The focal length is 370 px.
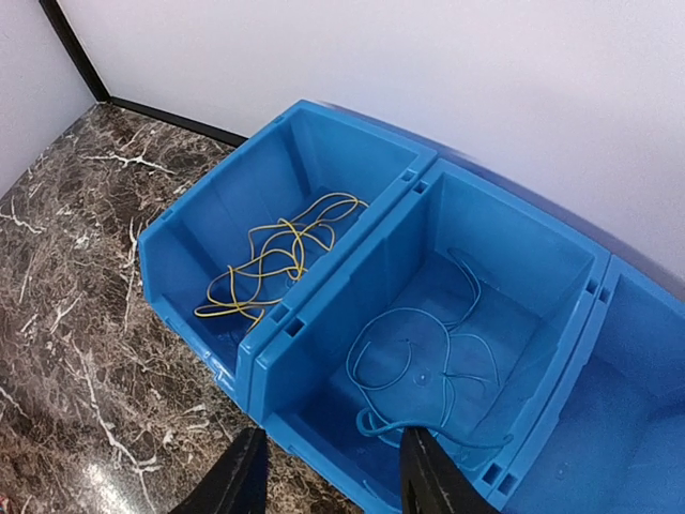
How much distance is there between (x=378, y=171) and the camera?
32.3 centimetres

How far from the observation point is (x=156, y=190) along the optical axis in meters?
0.471

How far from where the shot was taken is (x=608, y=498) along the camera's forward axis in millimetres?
203

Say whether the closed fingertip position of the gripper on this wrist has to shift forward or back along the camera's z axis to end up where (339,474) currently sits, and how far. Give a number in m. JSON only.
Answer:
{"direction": "forward", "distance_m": 0.123}

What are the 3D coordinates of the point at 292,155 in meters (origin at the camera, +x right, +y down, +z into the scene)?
(-0.040, -0.102, 0.357)

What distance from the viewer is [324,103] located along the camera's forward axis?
14.35 inches

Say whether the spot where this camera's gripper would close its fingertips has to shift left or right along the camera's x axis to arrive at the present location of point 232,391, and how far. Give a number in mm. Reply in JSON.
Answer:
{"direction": "left", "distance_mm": 73}

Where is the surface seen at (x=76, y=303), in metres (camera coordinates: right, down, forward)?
(-0.327, 0.058, 0.389)

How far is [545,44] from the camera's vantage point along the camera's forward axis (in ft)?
0.614

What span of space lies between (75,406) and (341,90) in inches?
17.43

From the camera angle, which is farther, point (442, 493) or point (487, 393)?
point (487, 393)

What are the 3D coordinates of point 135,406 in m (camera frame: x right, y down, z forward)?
(-0.198, 0.149, 0.312)

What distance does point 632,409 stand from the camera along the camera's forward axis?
0.238 m

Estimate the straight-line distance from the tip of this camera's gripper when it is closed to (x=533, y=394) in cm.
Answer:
13.9

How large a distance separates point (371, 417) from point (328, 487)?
0.070m

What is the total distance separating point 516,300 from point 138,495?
1.314 ft

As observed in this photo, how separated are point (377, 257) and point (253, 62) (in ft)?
0.930

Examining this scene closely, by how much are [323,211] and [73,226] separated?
1.298ft

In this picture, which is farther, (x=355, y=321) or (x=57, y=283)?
(x=57, y=283)

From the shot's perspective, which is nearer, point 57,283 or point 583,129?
point 583,129

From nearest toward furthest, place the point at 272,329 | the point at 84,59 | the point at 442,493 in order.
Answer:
the point at 442,493 → the point at 272,329 → the point at 84,59

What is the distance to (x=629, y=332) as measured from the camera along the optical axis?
22.3 centimetres

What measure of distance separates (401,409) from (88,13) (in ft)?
2.627

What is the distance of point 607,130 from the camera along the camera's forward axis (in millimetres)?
202

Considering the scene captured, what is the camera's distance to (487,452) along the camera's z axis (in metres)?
0.179

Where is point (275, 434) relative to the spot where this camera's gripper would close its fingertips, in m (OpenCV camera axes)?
(-0.040, 0.072, 0.143)

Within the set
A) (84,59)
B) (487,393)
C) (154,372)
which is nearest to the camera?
(487,393)
